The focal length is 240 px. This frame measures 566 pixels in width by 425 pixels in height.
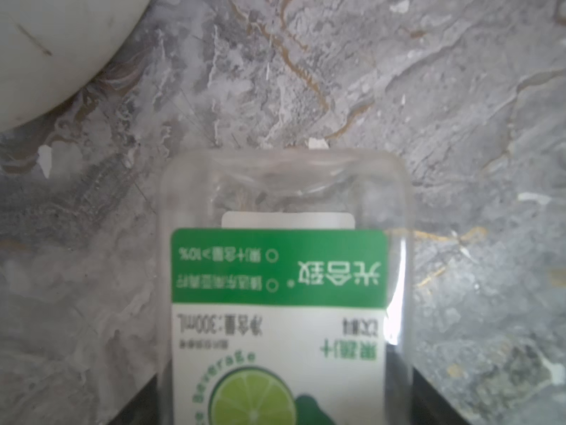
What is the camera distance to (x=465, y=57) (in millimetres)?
93

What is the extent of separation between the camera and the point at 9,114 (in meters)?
0.093

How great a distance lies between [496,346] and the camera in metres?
0.093

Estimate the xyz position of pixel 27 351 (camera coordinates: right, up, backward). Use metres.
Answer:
(-0.115, -0.058, -0.106)

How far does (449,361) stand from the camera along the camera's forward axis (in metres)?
0.094

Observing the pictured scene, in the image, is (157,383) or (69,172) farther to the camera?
(69,172)

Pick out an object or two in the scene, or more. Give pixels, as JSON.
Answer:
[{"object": "green-labelled bottle", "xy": [279, 294]}]

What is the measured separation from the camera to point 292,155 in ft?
0.317

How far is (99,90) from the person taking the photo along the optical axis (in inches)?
4.01

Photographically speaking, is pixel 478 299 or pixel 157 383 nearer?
pixel 157 383

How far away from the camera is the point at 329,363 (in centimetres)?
5.4

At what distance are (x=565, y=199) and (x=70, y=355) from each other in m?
0.214

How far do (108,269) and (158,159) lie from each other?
5.0cm

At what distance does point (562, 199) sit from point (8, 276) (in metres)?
0.233

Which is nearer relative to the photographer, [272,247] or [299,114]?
[272,247]

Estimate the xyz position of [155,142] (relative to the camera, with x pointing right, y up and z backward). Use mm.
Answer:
(-53, 27, -101)

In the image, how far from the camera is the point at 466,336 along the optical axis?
0.094 m

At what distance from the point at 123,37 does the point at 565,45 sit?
170 mm
